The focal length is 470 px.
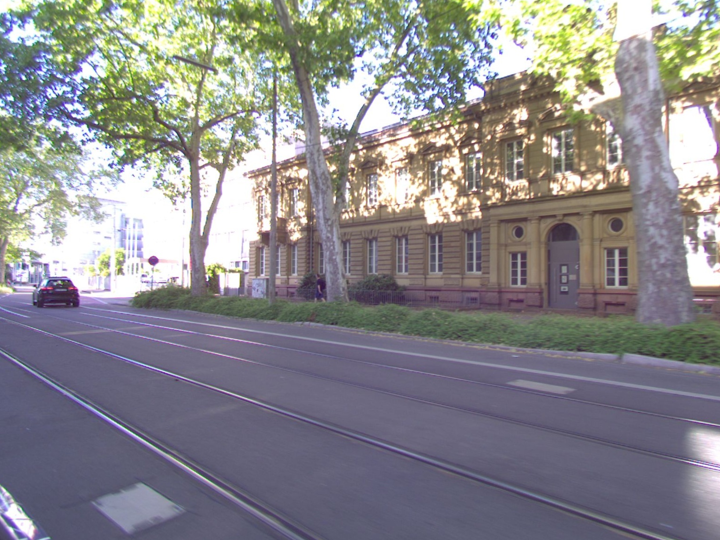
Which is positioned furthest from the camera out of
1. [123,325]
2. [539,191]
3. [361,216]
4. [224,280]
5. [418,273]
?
[224,280]

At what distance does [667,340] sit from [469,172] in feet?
60.4

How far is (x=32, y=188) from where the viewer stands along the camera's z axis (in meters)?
65.7

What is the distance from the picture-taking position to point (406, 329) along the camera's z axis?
13073mm

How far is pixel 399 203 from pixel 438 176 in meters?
2.94

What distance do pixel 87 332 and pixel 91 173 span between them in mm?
57311

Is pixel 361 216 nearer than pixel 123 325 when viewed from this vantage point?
No

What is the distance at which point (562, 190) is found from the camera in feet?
68.2

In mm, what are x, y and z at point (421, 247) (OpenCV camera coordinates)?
(3577, -1268, 27091)

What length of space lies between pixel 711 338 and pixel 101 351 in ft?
37.7

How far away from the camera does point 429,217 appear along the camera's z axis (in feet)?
87.4

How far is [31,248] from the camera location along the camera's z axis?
67925mm

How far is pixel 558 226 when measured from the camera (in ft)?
69.6

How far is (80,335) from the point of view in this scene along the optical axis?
39.6 feet

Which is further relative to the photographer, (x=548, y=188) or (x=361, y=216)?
(x=361, y=216)

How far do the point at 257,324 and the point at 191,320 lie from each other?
2834 mm

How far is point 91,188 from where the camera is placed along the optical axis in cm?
6030

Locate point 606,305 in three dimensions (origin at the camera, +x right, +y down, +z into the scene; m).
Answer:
(10.43, 1.47, 19.46)

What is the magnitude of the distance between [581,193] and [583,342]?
480 inches

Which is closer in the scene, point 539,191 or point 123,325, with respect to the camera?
point 123,325

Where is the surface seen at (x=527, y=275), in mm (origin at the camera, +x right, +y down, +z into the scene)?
(9088, 285, 25065)

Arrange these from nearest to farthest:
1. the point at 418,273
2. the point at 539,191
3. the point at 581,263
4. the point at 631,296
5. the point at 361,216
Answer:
1. the point at 631,296
2. the point at 581,263
3. the point at 539,191
4. the point at 418,273
5. the point at 361,216

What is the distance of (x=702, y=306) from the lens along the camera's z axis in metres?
8.88
